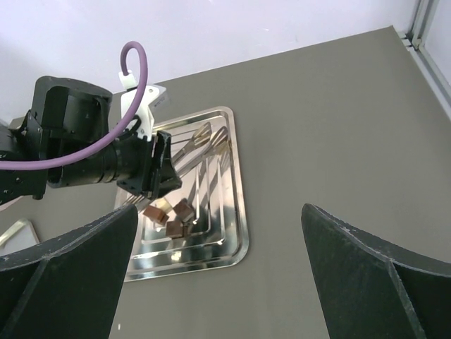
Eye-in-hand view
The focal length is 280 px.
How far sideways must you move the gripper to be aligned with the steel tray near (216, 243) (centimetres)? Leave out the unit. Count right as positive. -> -1.0
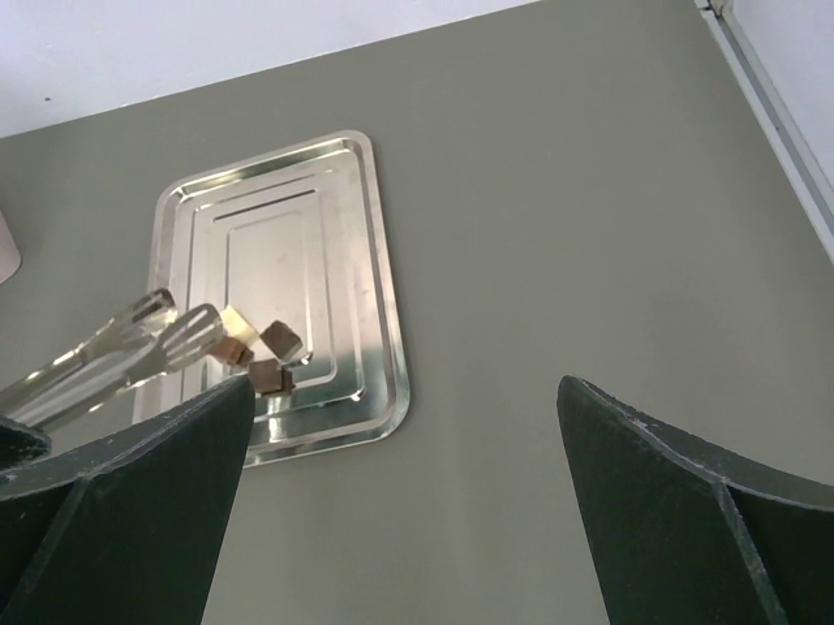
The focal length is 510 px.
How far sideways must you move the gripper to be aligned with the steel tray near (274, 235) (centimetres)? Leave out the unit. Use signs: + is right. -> -14.5
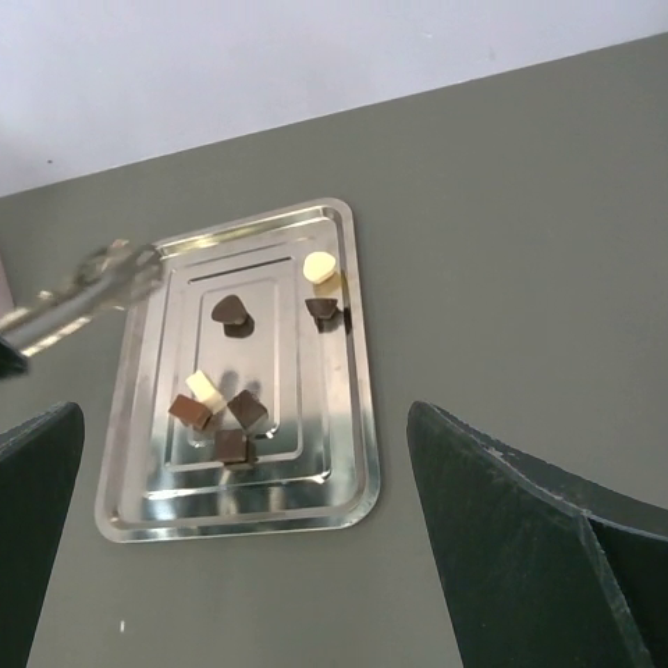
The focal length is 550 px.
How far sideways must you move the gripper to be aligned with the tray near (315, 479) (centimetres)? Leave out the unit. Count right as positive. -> +5.1
